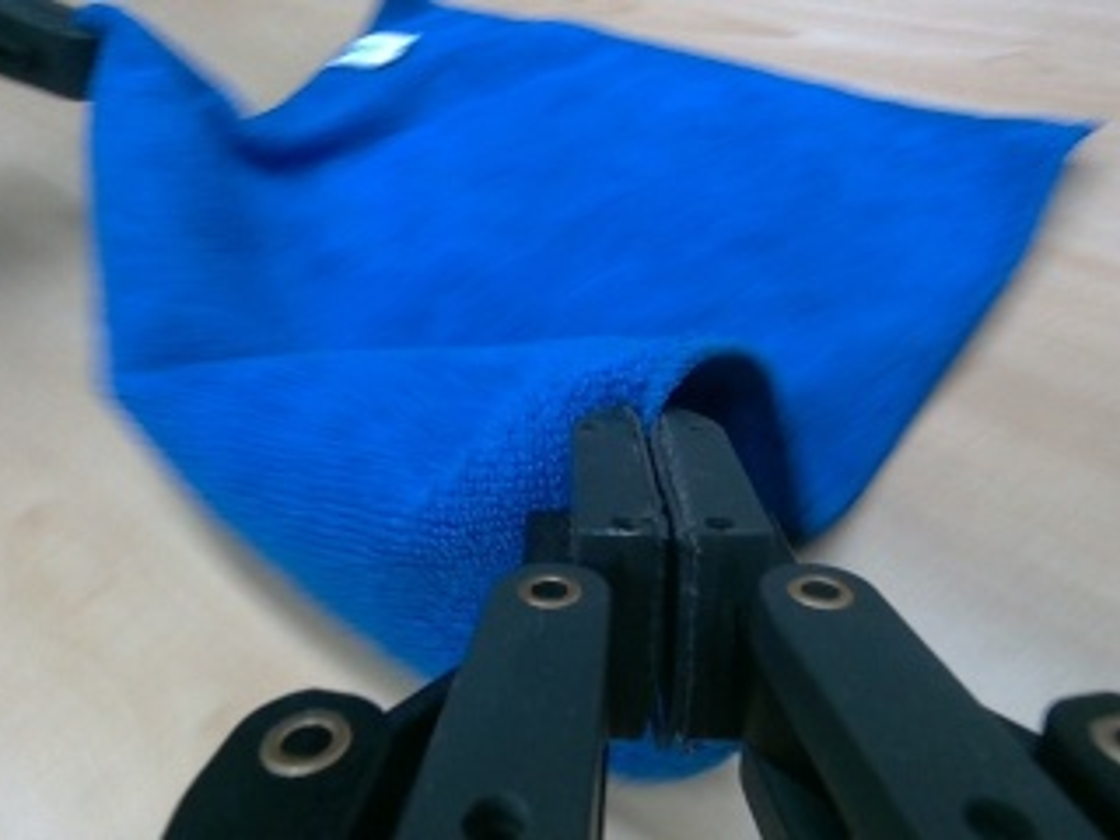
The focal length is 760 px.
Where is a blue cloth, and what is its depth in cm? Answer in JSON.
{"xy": [547, 222], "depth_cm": 23.4}
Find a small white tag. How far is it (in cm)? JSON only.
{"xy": [379, 47], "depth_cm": 32.4}
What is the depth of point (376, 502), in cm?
13.5
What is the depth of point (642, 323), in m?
0.201
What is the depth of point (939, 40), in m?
0.248
